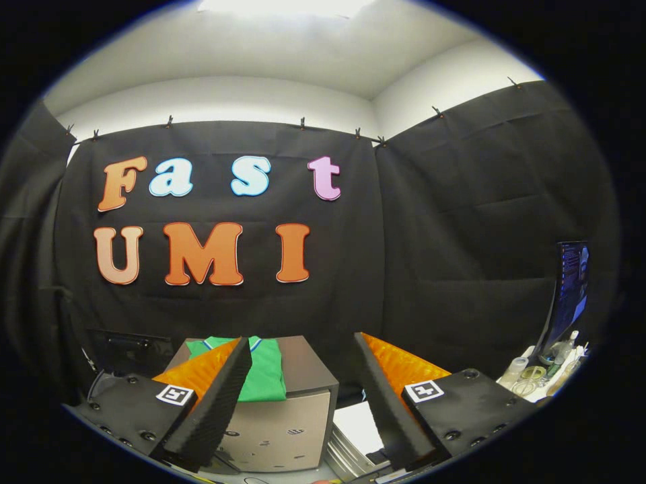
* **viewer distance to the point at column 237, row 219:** 101.7 centimeters
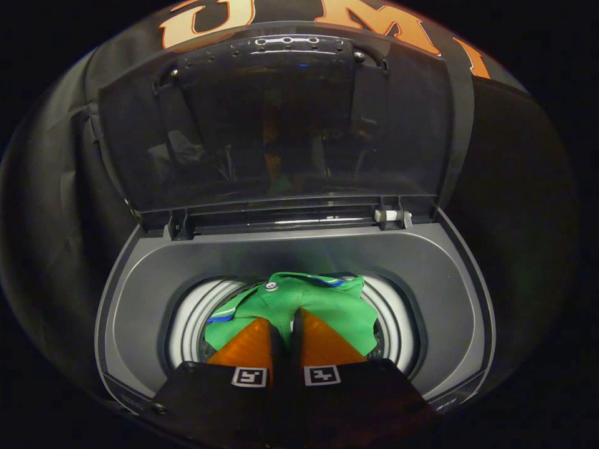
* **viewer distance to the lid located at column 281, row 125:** 14.6 centimeters
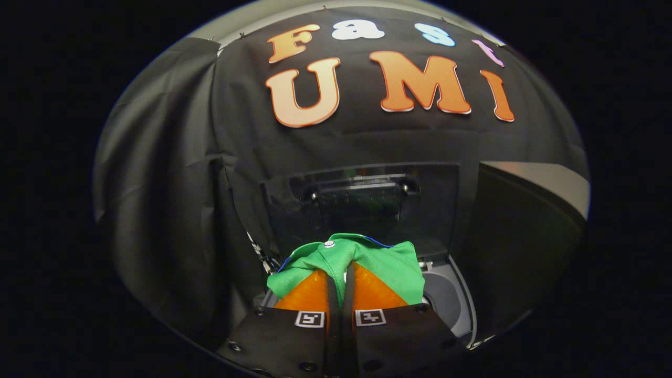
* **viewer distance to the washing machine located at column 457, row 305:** 18.5 centimeters
